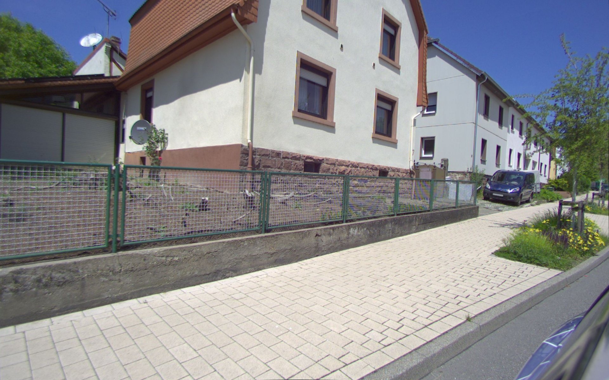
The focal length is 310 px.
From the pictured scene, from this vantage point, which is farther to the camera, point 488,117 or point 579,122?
point 488,117

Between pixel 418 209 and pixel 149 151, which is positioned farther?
pixel 149 151

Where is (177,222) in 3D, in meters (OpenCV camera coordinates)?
(-1.67, 0.48, 4.27)

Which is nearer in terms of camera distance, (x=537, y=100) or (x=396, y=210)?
(x=396, y=210)

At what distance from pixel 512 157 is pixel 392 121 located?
20.5 metres

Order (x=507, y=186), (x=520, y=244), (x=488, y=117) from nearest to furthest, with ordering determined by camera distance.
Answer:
1. (x=520, y=244)
2. (x=507, y=186)
3. (x=488, y=117)

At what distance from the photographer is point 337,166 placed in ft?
32.3

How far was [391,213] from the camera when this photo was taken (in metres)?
7.30

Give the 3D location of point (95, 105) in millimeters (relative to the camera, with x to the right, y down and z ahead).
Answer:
(-11160, -4240, 17124)

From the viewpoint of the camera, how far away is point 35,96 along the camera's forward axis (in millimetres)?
12369

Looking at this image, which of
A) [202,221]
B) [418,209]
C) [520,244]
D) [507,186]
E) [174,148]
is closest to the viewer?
[202,221]

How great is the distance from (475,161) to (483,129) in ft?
8.45

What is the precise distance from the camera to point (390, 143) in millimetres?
12154

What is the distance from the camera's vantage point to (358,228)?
245 inches

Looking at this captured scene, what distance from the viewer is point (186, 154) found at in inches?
369

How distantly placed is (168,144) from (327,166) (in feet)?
17.5

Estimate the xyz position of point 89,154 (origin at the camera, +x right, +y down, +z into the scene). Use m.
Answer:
(-9.15, -1.35, 13.65)

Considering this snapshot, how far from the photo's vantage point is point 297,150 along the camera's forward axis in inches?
342

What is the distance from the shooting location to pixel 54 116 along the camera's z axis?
12.8 metres

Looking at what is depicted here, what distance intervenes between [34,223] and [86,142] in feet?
39.4

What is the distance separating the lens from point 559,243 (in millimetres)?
6185

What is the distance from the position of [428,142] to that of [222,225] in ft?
63.6

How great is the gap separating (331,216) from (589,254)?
17.8 feet
